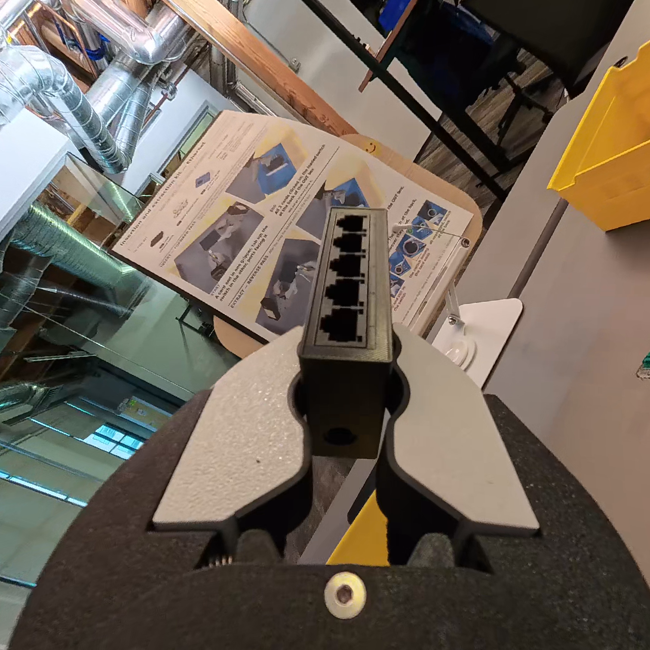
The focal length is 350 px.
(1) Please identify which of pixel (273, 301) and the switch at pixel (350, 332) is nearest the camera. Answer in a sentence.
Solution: In this photo, of pixel (273, 301) and the switch at pixel (350, 332), the one closer to the camera is the switch at pixel (350, 332).
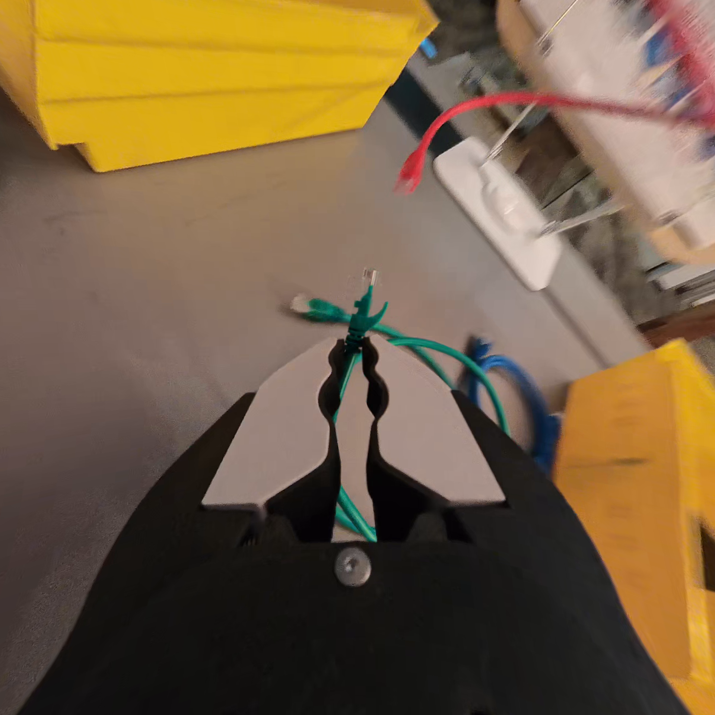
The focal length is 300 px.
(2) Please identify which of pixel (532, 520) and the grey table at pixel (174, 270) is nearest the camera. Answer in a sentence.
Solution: In this photo, of pixel (532, 520) and the grey table at pixel (174, 270), the one closer to the camera is pixel (532, 520).
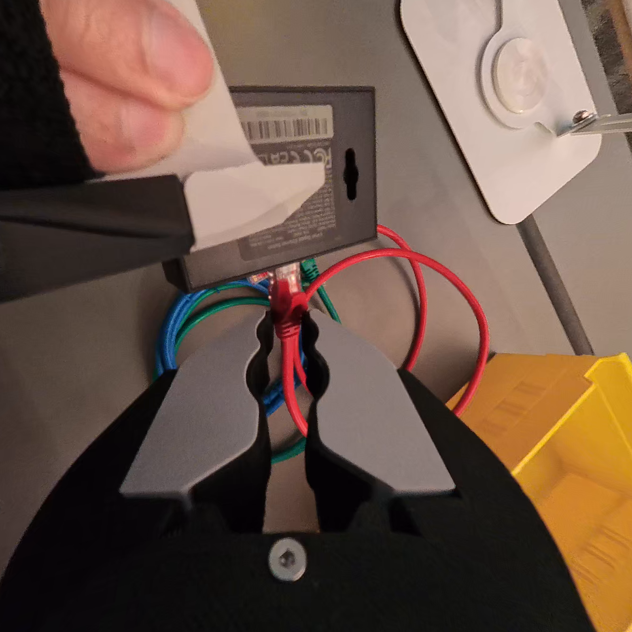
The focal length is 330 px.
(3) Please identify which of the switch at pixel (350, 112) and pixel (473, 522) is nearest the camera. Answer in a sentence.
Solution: In this photo, of the switch at pixel (350, 112) and pixel (473, 522), the one closer to the camera is pixel (473, 522).
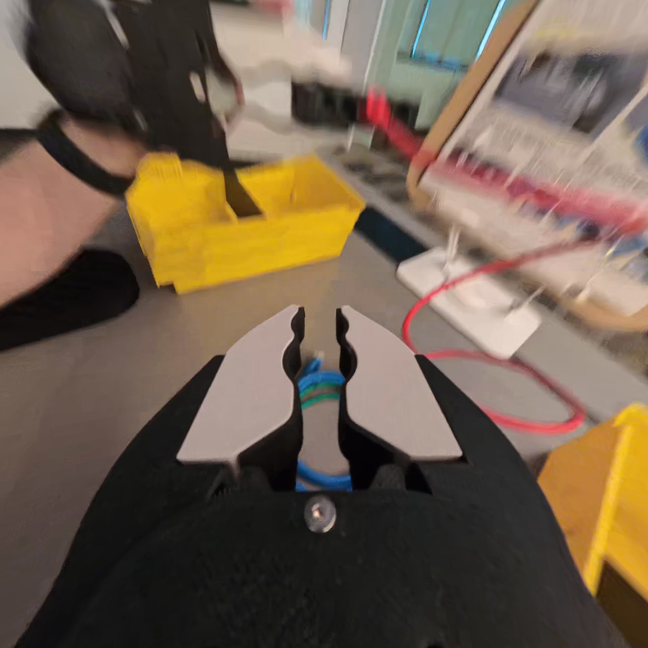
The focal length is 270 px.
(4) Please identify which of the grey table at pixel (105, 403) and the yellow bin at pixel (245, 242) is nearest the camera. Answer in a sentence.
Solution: In this photo, of the grey table at pixel (105, 403) and the yellow bin at pixel (245, 242), the one closer to the camera is the grey table.
